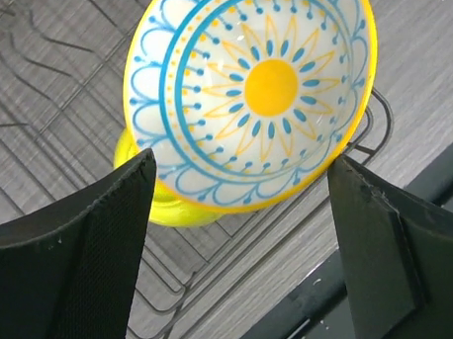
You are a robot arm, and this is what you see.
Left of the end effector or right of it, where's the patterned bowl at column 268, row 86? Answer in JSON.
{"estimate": "right"}
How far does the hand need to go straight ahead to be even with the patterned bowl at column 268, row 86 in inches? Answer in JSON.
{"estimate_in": 2.4}
